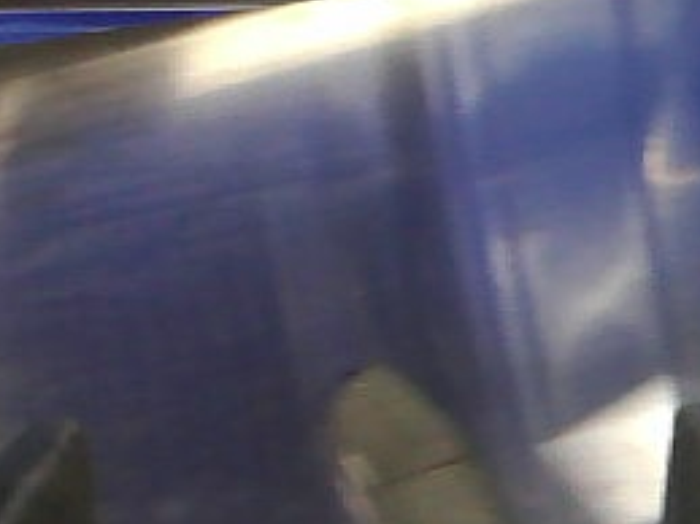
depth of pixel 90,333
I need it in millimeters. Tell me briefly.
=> The depth of pixel 90,333 is 500 millimeters.
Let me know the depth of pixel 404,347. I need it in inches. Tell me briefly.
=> The camera sees pixel 404,347 at a depth of 18.2 inches.
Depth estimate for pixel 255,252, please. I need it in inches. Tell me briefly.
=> The depth of pixel 255,252 is 20.9 inches.
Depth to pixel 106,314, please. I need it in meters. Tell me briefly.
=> Pixel 106,314 is at a depth of 0.511 meters.
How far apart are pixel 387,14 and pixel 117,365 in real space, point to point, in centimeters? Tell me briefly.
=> Pixel 117,365 lies at a distance from pixel 387,14 of about 23.5 centimeters.
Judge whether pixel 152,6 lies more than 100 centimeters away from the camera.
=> No.
